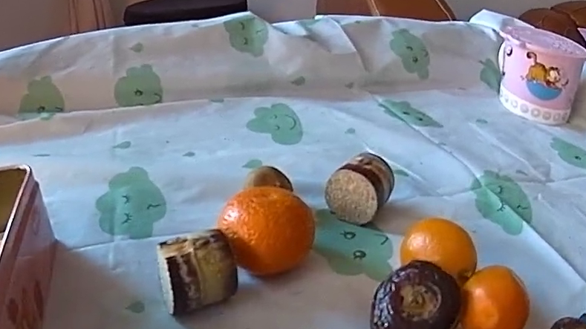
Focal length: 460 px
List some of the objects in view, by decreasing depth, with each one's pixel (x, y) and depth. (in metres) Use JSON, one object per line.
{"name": "brown root vegetable", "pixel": [263, 175], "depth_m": 0.255}
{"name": "orange fruit", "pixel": [269, 230], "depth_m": 0.201}
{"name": "orange fruit", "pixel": [443, 243], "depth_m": 0.189}

